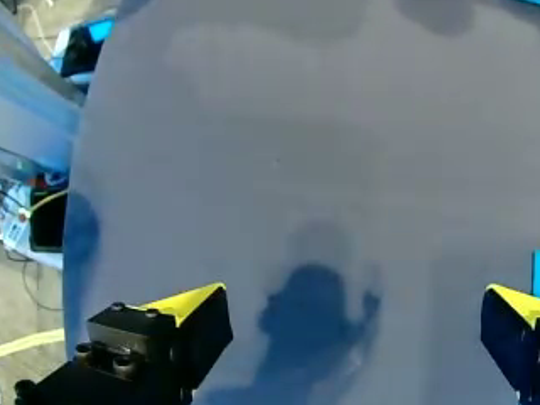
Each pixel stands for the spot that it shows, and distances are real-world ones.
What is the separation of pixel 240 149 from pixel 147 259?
0.18m

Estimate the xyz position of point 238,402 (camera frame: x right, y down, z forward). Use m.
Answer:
(-0.053, 0.253, 0.402)

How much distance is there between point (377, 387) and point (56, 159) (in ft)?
2.91

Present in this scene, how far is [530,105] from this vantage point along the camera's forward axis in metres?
0.38

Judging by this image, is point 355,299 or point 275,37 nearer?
point 355,299

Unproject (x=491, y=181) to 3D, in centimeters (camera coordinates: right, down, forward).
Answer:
(27.5, -2.2, 38.2)

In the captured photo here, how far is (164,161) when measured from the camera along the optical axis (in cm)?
44.9

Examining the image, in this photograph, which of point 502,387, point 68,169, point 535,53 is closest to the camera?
point 502,387

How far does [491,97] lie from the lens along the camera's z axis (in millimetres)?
391

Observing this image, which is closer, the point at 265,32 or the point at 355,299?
the point at 355,299

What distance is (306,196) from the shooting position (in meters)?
0.42

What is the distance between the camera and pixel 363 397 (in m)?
0.38

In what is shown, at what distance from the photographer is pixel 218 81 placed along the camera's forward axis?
0.45 metres

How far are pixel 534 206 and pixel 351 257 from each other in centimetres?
25.2

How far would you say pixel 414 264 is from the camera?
1.272 feet

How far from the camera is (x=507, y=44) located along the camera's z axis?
39.4 cm

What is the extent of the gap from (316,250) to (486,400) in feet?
1.01

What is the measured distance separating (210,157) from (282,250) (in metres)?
0.14

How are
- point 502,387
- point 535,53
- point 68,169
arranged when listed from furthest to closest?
1. point 68,169
2. point 535,53
3. point 502,387

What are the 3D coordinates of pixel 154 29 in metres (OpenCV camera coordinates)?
(-0.190, -0.251, 0.479)

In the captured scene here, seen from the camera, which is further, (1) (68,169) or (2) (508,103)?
(1) (68,169)

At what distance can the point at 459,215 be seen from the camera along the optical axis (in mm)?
385

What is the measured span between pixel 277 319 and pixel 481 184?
301 mm
